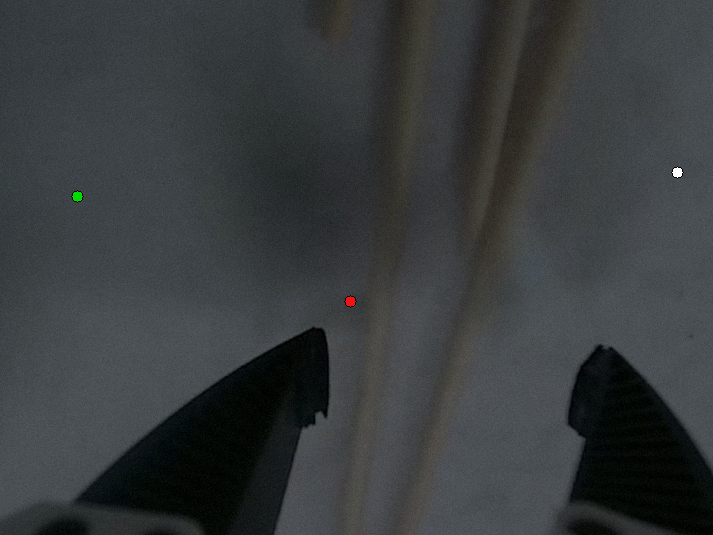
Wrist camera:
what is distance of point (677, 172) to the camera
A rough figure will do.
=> Seen from the camera, point (677, 172) lies at a depth of 15 cm.
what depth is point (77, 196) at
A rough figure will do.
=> Point (77, 196) lies at roughly 14 cm from the camera.
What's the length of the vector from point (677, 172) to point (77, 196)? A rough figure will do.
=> The actual distance between point (677, 172) and point (77, 196) is close to 15 cm.
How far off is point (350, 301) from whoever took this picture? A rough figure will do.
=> The distance between the camera and point (350, 301) comes out to 16 cm.
